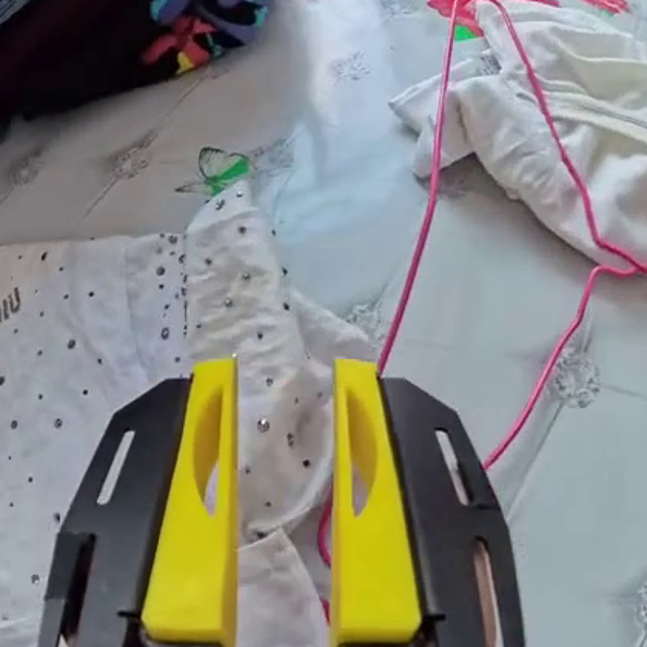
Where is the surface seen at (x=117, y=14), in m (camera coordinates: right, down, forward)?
(-0.190, -0.317, 0.345)

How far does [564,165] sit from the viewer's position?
0.286 m

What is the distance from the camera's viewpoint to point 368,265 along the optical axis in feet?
1.002

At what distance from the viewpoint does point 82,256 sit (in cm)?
33.5

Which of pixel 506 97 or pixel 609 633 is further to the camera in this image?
pixel 506 97

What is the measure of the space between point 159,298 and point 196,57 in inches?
11.02

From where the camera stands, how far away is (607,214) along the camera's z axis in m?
0.272

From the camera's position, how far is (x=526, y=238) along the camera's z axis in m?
0.304

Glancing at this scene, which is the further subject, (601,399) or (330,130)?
(330,130)

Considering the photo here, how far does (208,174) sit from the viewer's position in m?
0.355

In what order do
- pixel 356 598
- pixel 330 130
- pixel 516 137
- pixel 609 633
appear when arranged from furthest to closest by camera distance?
pixel 330 130 → pixel 516 137 → pixel 609 633 → pixel 356 598

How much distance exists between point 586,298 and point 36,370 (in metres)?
0.407

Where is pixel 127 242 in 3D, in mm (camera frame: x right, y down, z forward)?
(-162, -71, 337)

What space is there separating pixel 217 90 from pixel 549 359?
0.383 metres

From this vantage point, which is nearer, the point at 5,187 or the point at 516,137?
the point at 516,137

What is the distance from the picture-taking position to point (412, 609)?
58 millimetres

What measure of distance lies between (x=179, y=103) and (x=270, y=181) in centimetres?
15.8

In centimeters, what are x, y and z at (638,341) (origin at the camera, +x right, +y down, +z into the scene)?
(22.6, 0.6, 26.9)

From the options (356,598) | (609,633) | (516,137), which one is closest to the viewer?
(356,598)

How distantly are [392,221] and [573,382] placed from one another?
16.9cm

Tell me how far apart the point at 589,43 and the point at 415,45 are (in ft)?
0.574

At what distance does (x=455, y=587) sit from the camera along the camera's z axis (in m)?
0.062

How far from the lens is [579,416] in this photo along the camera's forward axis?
0.836 feet
